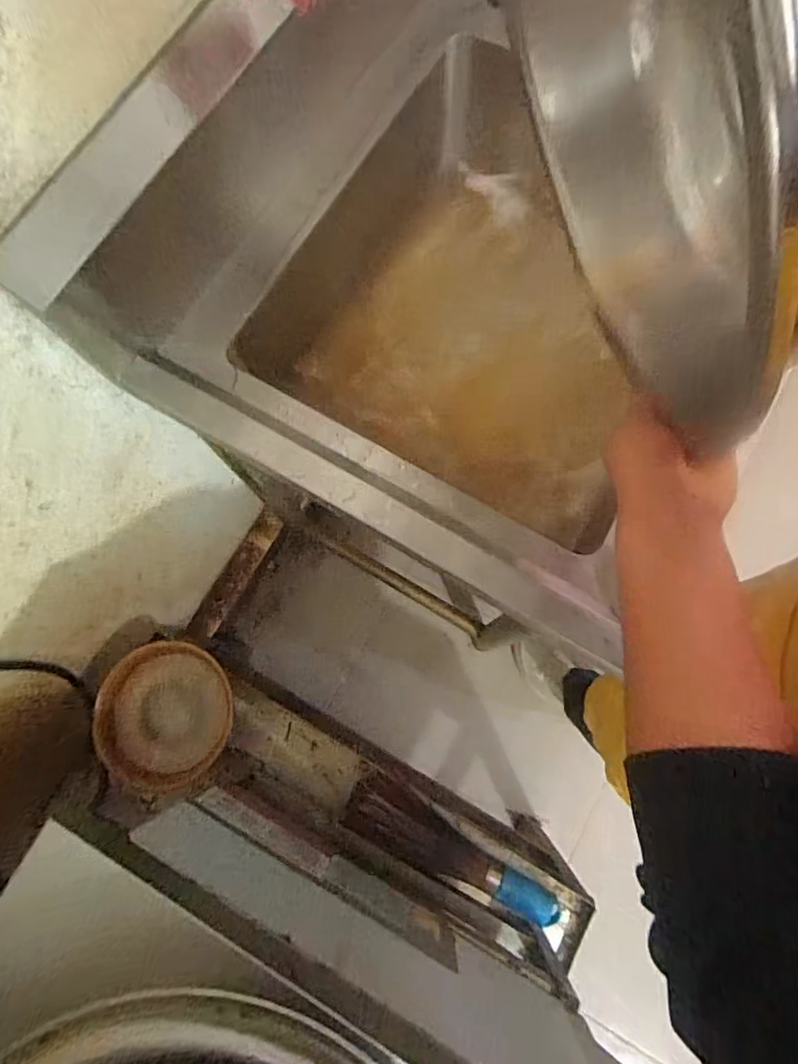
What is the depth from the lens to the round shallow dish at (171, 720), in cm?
79.2
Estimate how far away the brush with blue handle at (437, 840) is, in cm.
77.0
